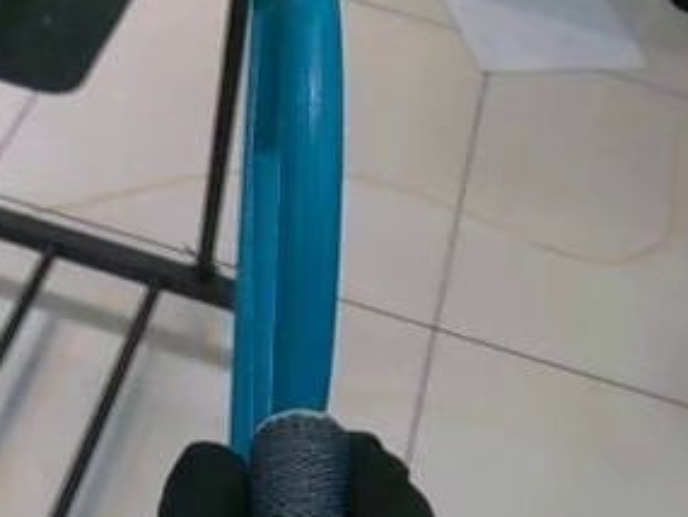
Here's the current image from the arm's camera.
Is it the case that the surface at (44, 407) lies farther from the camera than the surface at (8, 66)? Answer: no
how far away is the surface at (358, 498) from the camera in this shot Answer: 84 mm
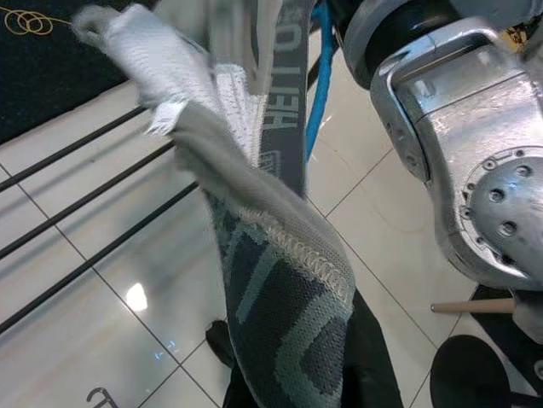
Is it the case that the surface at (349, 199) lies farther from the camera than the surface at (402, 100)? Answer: yes
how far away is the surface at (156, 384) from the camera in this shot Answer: 761 mm
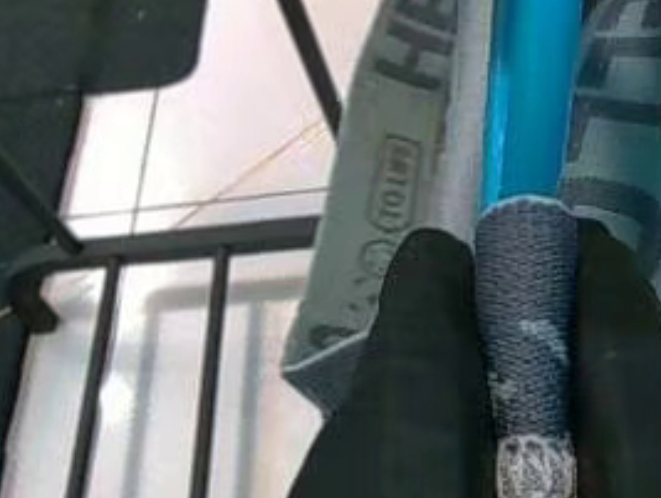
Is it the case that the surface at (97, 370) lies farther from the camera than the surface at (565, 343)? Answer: yes
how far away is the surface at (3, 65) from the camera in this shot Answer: 1254 mm
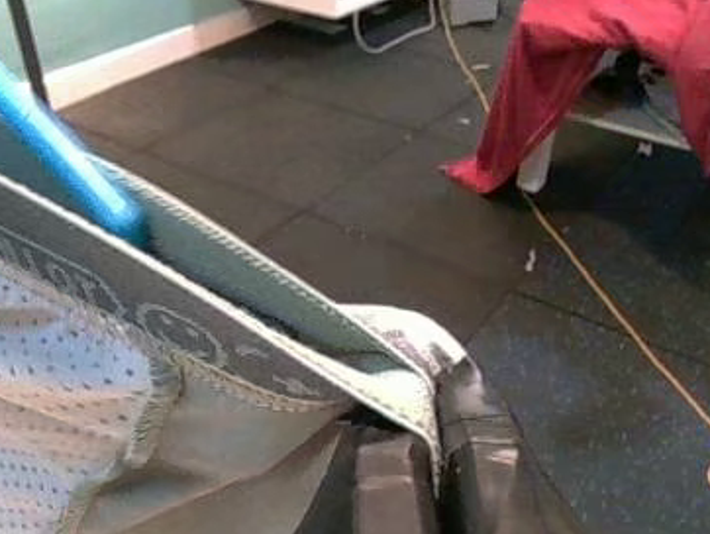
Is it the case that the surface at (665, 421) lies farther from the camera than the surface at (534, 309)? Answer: no
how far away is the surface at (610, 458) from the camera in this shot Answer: 1032 mm
